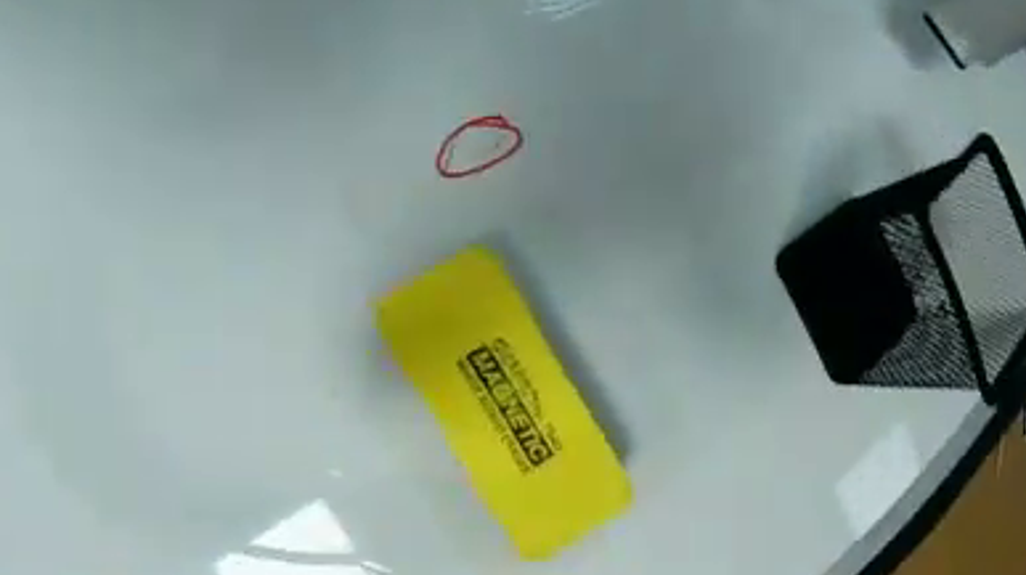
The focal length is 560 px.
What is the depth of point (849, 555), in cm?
23.0
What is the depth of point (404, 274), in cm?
21.6
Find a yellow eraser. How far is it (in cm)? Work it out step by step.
Location: (462, 335)
Edges: (426, 273), (583, 531)
Size in pixels = sqrt((583 - 426)^2 + (531 - 273)^2) = 302 px
Actual size ≈ 10.6 cm
Distance = focal length * actual size / size in pixels = 560 * 10.6 / 302 = 19.7 cm
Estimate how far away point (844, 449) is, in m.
0.231
